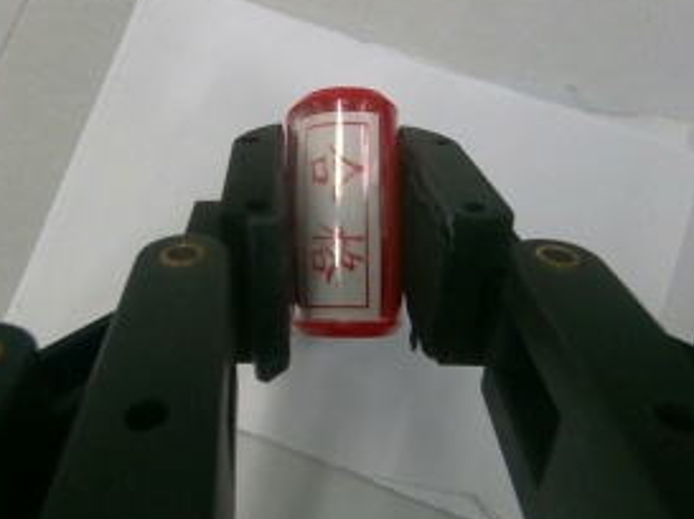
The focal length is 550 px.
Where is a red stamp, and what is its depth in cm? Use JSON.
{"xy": [344, 220], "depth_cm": 10.1}
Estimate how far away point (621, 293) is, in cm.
7.2
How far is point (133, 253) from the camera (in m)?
0.14
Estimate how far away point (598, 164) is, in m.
0.14
